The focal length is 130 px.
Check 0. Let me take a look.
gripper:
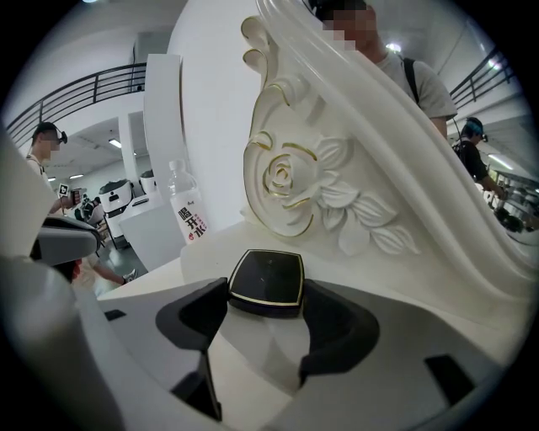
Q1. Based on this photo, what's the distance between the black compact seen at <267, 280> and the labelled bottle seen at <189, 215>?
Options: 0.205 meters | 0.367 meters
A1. 0.205 meters

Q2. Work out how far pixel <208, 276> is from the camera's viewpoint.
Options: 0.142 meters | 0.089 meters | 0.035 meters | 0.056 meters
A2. 0.142 meters

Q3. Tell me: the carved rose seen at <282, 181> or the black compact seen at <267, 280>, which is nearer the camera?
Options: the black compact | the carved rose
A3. the black compact

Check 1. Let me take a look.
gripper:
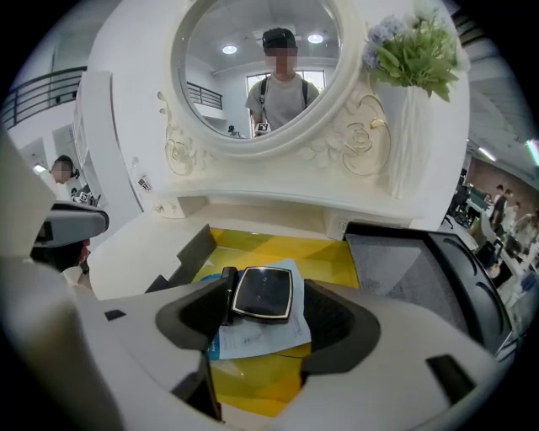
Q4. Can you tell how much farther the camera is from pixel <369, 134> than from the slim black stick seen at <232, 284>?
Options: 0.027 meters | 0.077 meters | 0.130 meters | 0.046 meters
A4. 0.046 meters

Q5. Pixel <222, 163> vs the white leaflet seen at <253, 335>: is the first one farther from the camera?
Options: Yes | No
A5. Yes

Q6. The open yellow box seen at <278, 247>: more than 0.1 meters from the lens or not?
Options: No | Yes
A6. Yes

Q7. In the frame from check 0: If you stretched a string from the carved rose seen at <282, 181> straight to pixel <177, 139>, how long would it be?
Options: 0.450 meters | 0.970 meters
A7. 0.970 meters

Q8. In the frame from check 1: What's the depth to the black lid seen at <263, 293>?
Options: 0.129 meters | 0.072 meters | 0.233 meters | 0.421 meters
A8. 0.129 meters

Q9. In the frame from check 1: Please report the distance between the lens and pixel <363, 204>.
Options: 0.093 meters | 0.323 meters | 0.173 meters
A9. 0.173 meters

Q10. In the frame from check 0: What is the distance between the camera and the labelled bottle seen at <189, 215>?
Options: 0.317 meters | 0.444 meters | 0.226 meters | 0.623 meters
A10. 0.226 meters

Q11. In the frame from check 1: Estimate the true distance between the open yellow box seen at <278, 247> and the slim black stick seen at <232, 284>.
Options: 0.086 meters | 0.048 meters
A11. 0.086 meters

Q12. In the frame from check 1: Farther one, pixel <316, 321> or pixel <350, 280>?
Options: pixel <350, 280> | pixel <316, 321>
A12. pixel <350, 280>

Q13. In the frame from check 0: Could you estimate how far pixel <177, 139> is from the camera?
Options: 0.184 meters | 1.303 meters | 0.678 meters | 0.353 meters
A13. 0.678 meters

